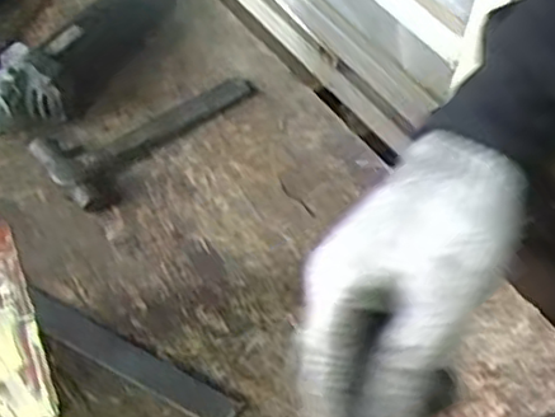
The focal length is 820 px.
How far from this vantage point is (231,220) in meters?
0.784

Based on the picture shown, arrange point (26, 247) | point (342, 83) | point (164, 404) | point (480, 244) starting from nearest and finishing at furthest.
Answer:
point (480, 244)
point (164, 404)
point (26, 247)
point (342, 83)

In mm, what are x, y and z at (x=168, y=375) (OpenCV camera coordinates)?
(-90, 137, 674)

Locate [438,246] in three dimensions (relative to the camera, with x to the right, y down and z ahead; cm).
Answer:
(6.2, 1.5, 31.8)

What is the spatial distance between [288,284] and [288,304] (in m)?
0.020

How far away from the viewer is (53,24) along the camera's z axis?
1021 mm

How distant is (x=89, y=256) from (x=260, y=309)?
17.0cm

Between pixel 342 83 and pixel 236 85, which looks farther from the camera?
pixel 342 83

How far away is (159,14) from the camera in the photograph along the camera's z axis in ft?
3.057

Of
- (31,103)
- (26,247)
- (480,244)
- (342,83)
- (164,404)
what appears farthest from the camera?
(342,83)

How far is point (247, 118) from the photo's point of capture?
0.869m

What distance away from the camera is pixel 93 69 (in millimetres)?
861

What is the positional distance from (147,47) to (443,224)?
0.654m

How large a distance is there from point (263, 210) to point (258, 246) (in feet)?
0.134

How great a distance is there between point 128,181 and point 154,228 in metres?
0.070

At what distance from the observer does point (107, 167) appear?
0.820 metres

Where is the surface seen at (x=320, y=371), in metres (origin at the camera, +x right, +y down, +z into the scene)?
(0.018, 0.066, 0.333)

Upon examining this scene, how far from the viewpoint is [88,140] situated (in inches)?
34.27

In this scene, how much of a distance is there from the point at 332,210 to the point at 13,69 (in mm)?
348

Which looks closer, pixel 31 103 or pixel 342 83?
pixel 31 103

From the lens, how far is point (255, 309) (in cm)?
72.5

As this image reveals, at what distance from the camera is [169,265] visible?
29.79 inches

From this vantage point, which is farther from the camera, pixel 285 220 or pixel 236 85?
pixel 236 85
